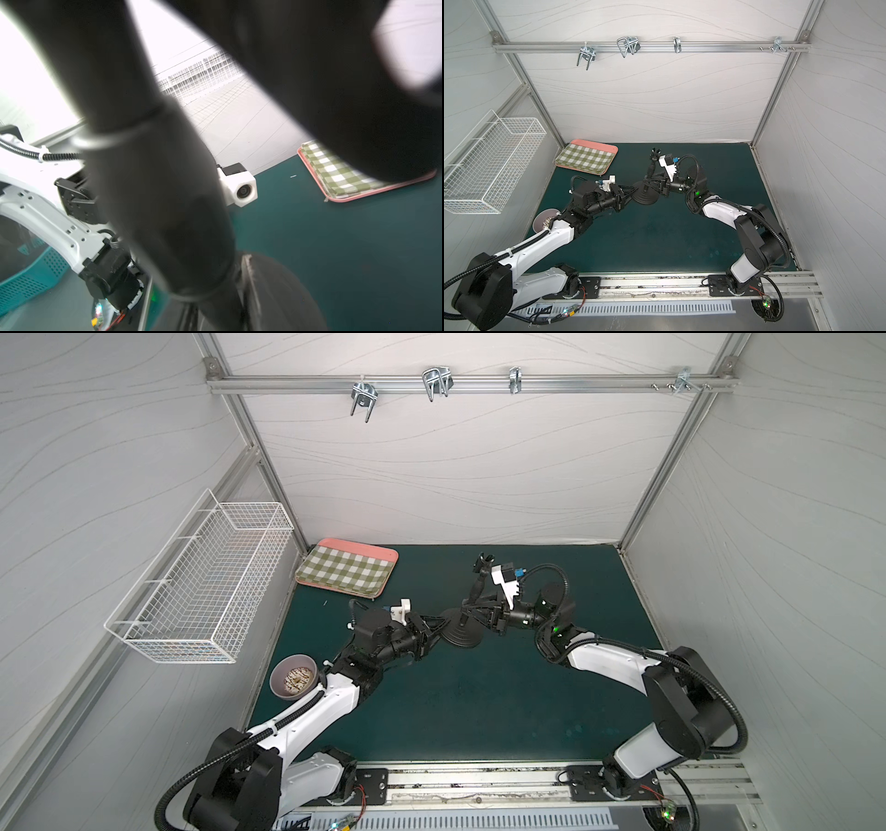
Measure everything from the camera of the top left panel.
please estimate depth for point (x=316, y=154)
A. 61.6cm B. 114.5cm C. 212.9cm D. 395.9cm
A
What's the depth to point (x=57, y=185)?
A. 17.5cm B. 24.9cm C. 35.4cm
B
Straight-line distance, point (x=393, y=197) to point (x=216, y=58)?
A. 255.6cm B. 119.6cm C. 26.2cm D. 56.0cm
D
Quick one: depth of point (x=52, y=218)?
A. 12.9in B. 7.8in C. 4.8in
A
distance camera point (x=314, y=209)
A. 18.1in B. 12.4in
A
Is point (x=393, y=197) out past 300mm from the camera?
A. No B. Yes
B
